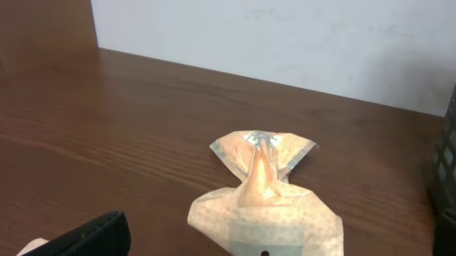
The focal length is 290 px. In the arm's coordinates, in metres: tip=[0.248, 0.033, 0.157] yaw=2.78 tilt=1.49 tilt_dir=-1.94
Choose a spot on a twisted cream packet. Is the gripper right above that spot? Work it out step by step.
Twisted cream packet: at (267, 219)
Spot straight below the gripper: below the picture
Offset right in the picture ≈ 0.015 m
Offset up in the picture ≈ 0.118 m
Picture right, in the arm's axes = (cos(yaw), sin(yaw)) = (cos(2.78), sin(2.78)) = (-0.935, 0.354)
Picture up, in the arm's axes = (-sin(yaw), cos(yaw)) = (-0.354, -0.935)
Move = offset right × picture right + offset up × picture up = 0.015 × (-0.935, 0.354) + 0.118 × (-0.354, -0.935) = (-0.056, -0.105) m
Goal = tip + move = (0.248, 0.033) + (-0.056, -0.105) = (0.192, -0.072) m
Distance to move = √((-0.056)² + (-0.105)²) = 0.119 m
Lined up (within 0.02 m)? 0.119 ≥ 0.02, so no
